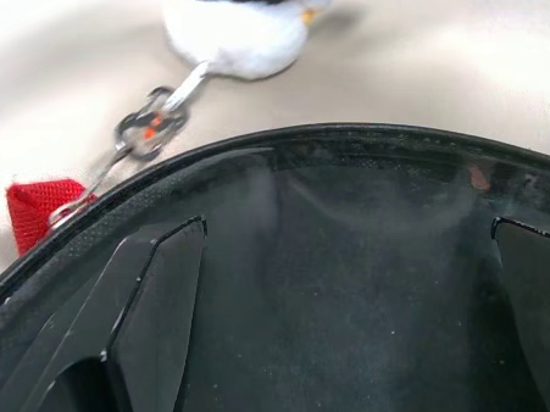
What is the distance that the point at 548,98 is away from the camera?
0.503 ft

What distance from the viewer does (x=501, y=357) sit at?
93mm

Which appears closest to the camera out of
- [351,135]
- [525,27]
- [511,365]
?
[511,365]

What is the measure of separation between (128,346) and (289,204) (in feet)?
0.205

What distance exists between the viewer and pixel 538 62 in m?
0.165

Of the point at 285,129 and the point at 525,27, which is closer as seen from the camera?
the point at 285,129

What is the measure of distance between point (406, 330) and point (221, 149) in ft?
0.209

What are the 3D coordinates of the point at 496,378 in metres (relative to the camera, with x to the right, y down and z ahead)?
(0.043, 0.034, 0.091)

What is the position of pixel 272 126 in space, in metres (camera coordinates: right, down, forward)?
(-0.001, -0.025, 0.152)

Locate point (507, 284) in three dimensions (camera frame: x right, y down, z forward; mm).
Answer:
(48, 16, 96)

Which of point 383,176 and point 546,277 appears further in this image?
point 383,176

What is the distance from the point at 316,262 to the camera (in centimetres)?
10.9

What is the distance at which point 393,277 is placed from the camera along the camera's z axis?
10.6 centimetres

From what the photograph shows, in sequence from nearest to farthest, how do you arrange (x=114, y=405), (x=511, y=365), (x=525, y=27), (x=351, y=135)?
(x=114, y=405) → (x=511, y=365) → (x=351, y=135) → (x=525, y=27)

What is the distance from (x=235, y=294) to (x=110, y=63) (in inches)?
4.36

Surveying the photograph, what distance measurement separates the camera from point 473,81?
6.32 inches

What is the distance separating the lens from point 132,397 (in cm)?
6.4

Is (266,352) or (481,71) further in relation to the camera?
(481,71)

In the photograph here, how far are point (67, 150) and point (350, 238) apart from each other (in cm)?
9.2

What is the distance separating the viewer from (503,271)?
98 millimetres

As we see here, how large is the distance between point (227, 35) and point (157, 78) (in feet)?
0.096

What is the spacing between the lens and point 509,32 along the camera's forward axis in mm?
177

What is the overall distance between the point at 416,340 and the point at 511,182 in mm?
50
